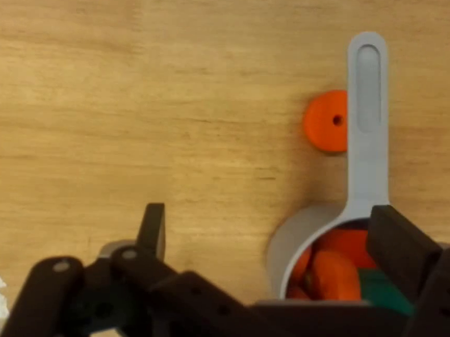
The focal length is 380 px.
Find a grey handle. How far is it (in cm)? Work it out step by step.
Location: (367, 48)
Edge pixels: (367, 207), (368, 32)
Span in the image = sqrt((368 - 367)^2 + (207 - 32)^2) = 175 px
Real span ≈ 8.1 cm
Depth = focal length * real span / span in the image = 380 * 8.1 / 175 = 17.6 cm
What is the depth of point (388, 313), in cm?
9.3
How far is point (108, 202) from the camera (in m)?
0.234
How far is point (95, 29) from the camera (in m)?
0.221
